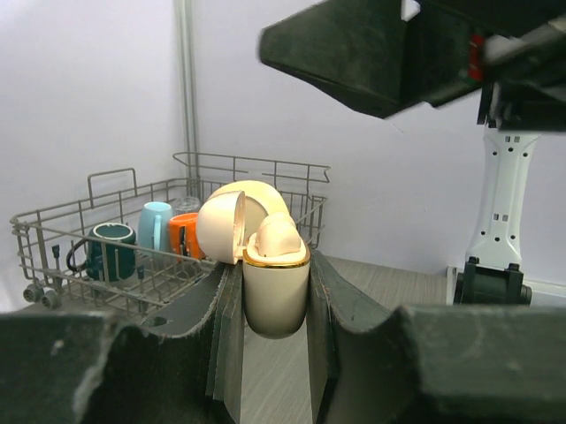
(1) I'd like the distance from the camera to pixel [337, 237]. Answer in a sentence.
Solution: Its depth is about 0.886 m.
(2) depth of pixel [327, 186]
Tell me briefly.
Solution: 0.868 m, roughly.
(3) Which of these is closer to the viewer: pixel [264, 303] or pixel [72, 87]? Answer in a sentence.
Solution: Pixel [264, 303] is nearer.
